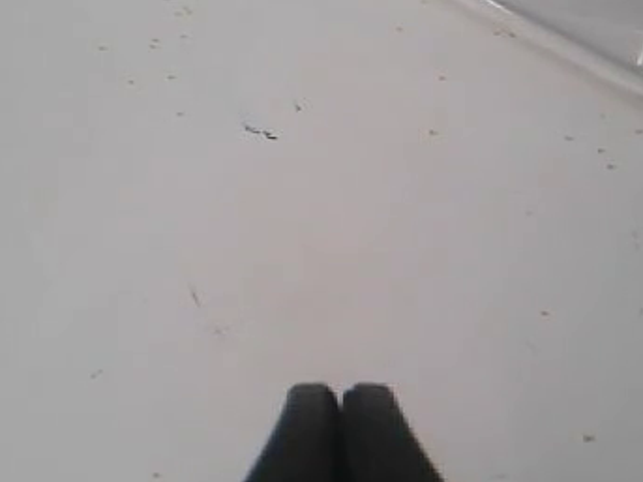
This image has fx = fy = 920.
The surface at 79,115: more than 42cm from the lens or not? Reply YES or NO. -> NO
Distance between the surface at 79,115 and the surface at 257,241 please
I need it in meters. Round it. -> 0.09m
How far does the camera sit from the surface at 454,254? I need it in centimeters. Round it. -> 27cm
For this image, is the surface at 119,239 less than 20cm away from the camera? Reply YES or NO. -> NO
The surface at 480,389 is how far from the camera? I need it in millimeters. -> 234mm
